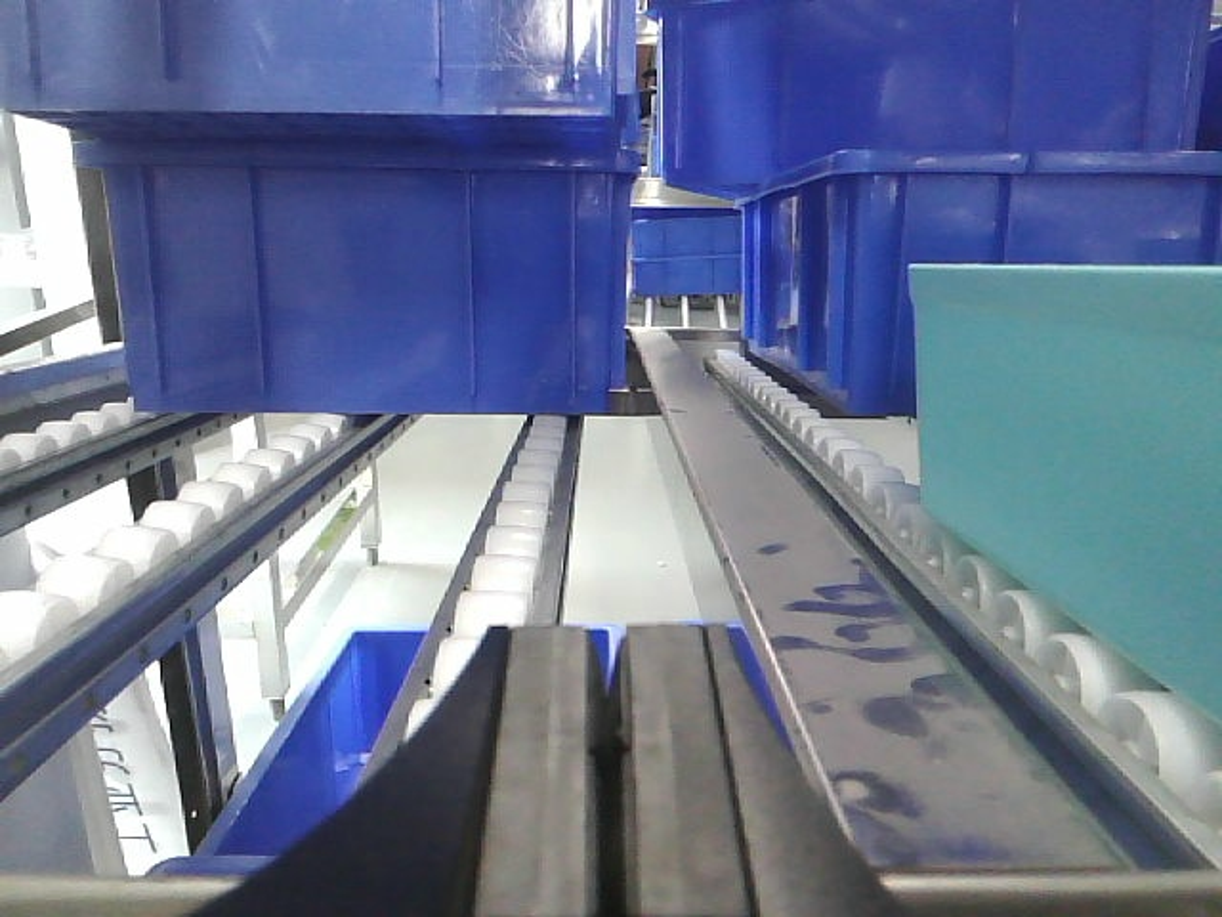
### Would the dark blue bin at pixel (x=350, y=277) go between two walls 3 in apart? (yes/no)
no

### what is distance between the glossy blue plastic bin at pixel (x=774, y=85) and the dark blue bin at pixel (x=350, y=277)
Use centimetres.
42.8 cm

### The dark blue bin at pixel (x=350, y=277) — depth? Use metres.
0.588 m

